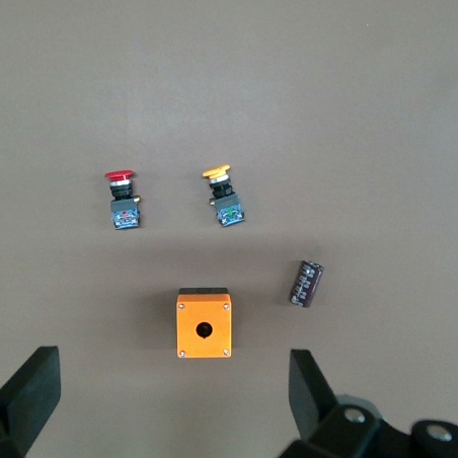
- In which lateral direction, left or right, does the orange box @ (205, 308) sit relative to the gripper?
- right
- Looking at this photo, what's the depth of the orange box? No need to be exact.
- roughly 20 inches
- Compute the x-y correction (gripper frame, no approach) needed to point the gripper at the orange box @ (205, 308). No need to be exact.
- right 1 inch, then down 4 inches
